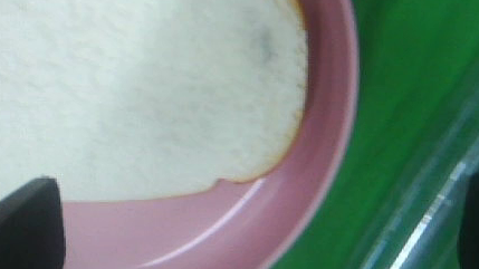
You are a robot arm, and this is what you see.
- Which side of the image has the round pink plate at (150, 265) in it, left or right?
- Left.
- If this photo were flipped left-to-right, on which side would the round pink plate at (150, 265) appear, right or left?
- Right.
